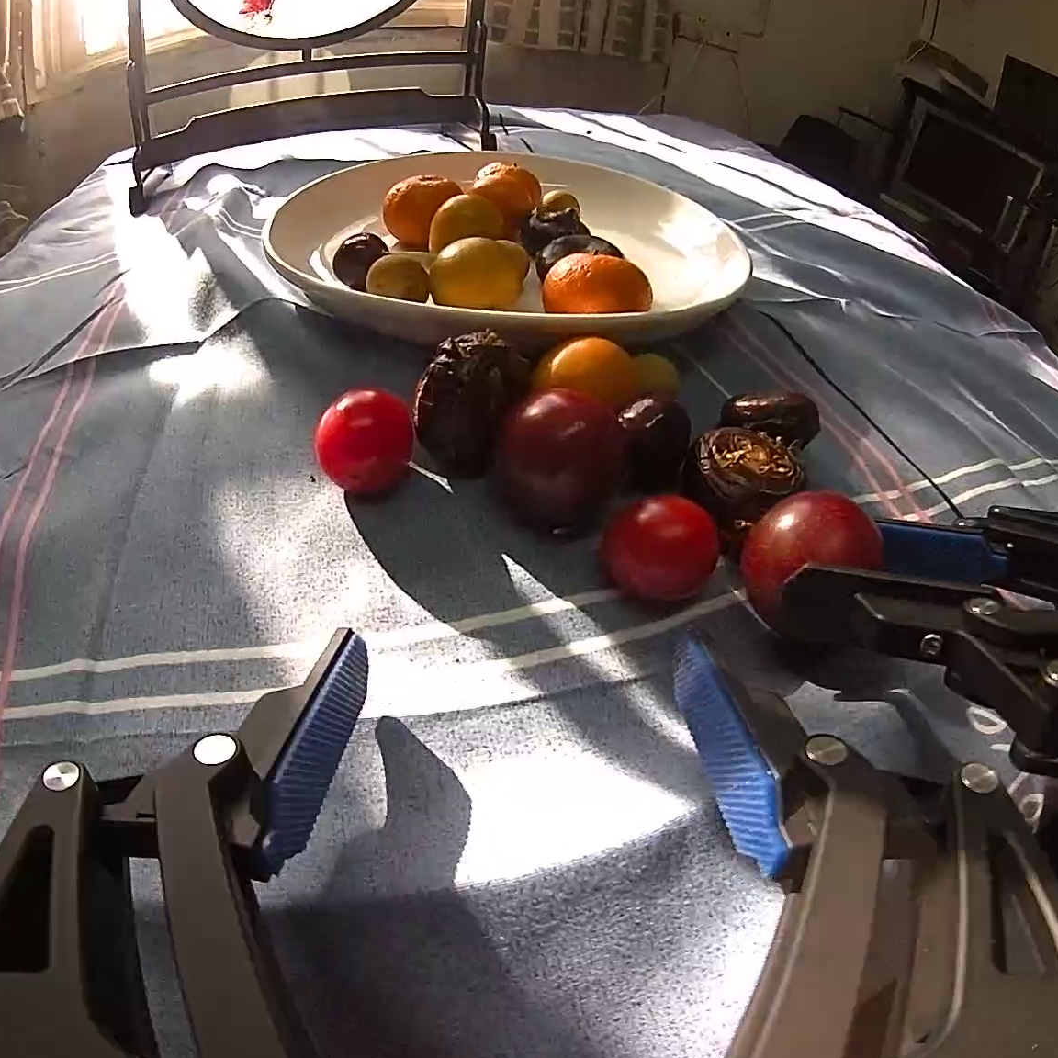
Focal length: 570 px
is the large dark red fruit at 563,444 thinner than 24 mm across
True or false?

False.

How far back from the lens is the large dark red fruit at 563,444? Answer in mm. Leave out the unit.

151

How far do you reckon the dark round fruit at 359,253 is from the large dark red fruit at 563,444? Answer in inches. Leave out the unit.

6.3

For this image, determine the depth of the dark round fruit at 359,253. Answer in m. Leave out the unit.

0.240

